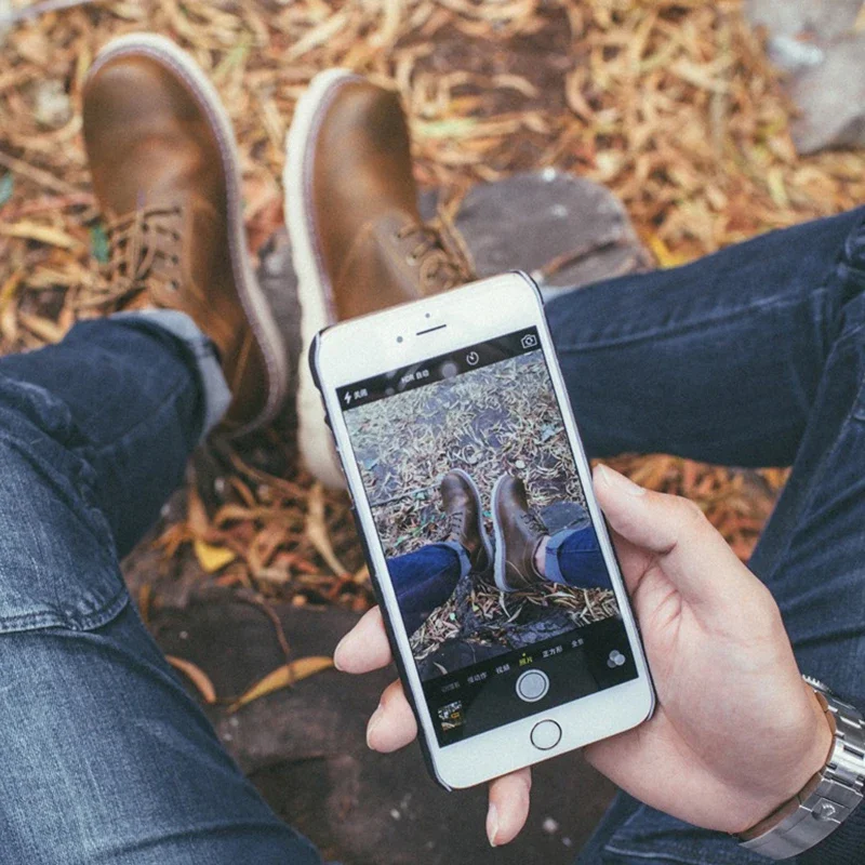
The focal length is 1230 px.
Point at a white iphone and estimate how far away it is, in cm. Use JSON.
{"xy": [483, 529], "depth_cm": 39.7}
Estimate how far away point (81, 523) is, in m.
0.426
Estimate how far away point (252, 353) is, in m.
0.555
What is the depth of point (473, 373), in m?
0.398
